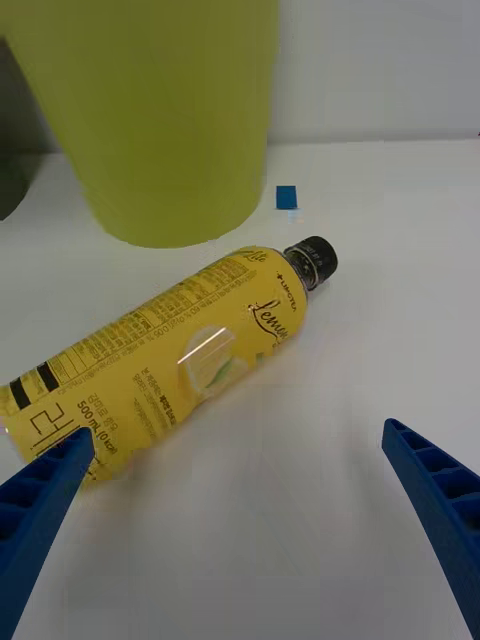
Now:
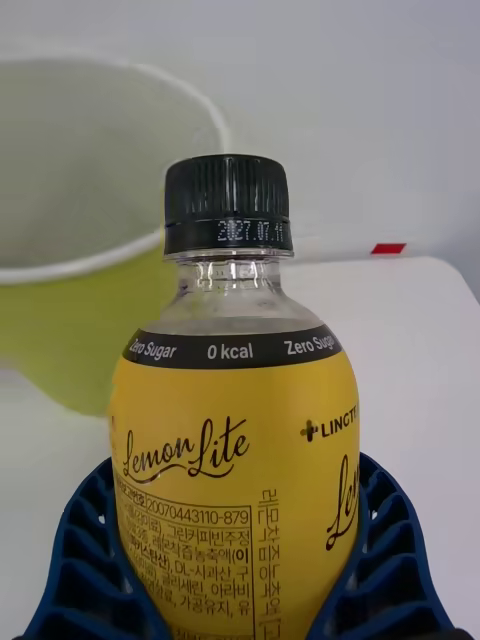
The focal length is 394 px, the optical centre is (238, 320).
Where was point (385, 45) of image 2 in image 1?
out of view
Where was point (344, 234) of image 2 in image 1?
[446, 99]
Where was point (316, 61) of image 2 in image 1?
out of view
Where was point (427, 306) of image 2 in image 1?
out of view
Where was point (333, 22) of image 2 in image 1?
out of view
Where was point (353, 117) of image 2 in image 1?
out of view
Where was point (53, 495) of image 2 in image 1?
[92, 305]
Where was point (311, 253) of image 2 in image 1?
[404, 130]
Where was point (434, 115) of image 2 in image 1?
out of view
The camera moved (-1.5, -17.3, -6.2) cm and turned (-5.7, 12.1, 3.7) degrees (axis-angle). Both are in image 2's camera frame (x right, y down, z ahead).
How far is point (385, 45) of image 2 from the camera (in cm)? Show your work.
Match in image 1: out of view, so can't triangulate
Depth by eye ≈ 28.7 cm
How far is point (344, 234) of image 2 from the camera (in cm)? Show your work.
Match in image 1: (446, 99)
Lens distortion: small
With the camera's turn undone = (446, 99) rotated by (5.7, -12.1, -3.7) degrees = (343, 55)
Disparity in y = 55 - 234 = -179 px
Pixels from centre = 55 - 320 = -265 px
Depth = (focal length × move down - pixels from centre × move ahead) / disparity = (394 × (-17.3) - (-265) × (-6.2)) / (-179) = (-6816.2 - 1643) / (-179) = -8459.2 / (-179) = 47.3 cm
